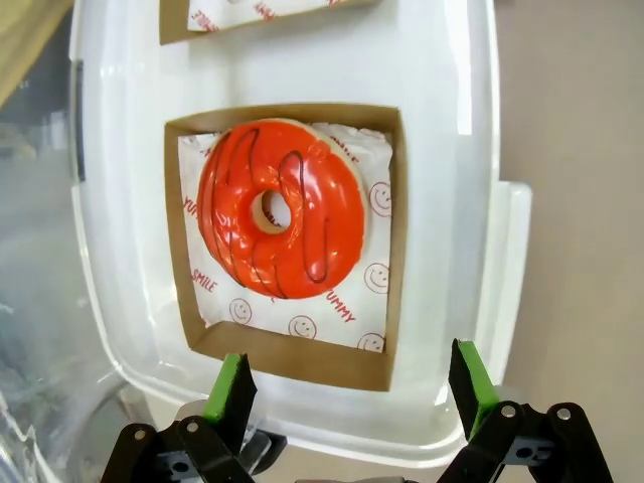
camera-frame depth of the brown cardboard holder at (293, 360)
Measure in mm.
around 211mm
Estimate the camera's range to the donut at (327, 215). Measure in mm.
around 163mm
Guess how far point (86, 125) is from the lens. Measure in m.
around 0.234m
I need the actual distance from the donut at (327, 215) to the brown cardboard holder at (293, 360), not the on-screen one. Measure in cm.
around 9.7cm
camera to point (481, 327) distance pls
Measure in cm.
around 17.1cm
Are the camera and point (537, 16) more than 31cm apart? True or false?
false
